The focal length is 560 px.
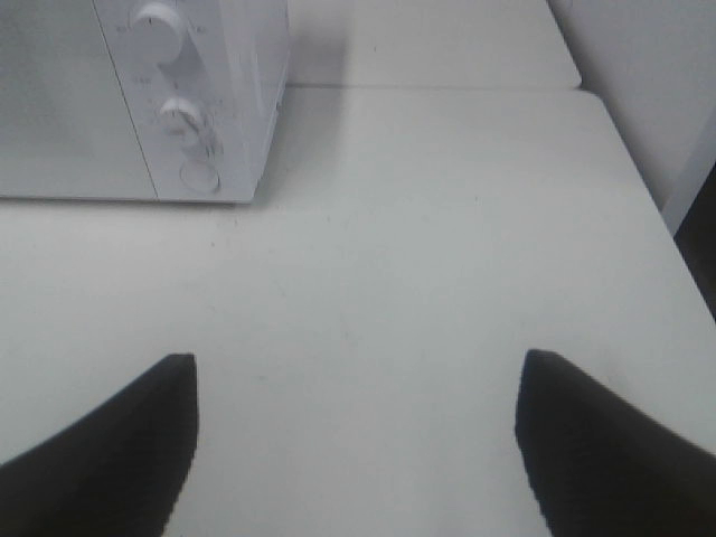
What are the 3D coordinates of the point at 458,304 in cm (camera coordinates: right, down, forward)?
(8.5, 4.9, 47.4)

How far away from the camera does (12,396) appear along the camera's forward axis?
417mm

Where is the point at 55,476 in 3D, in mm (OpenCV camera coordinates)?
(-39, 29, 72)

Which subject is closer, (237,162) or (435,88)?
(237,162)

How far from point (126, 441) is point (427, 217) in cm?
48.2

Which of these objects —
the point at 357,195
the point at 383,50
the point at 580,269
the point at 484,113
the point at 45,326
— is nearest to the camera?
the point at 45,326

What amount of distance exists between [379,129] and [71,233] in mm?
349

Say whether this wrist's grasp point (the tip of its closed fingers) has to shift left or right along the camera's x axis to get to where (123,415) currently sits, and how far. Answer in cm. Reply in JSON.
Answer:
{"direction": "left", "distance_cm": 3.7}

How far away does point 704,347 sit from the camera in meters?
0.445

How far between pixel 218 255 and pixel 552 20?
25.84 inches

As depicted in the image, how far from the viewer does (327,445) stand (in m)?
0.387

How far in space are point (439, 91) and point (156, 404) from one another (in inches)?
26.96

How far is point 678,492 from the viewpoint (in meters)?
0.069

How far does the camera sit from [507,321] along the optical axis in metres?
0.462

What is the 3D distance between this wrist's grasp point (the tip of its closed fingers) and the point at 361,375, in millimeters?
312

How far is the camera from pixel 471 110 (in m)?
0.694

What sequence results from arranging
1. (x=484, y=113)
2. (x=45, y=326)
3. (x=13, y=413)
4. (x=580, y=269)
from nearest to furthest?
(x=13, y=413)
(x=45, y=326)
(x=580, y=269)
(x=484, y=113)

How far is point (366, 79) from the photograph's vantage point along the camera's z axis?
0.747 m

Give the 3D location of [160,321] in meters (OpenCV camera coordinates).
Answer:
(-0.163, 0.062, 0.464)

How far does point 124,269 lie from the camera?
1.659 ft

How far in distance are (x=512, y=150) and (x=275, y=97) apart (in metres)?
0.274

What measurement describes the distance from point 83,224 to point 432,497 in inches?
16.08

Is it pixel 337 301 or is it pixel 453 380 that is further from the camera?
pixel 337 301

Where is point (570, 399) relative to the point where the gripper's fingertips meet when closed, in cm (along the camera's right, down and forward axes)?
(3.6, -0.5, -2.4)

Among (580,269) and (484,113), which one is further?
(484,113)

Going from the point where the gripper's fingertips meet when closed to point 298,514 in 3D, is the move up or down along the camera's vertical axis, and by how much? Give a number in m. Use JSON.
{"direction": "down", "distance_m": 0.137}

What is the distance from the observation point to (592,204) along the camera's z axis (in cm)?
56.8
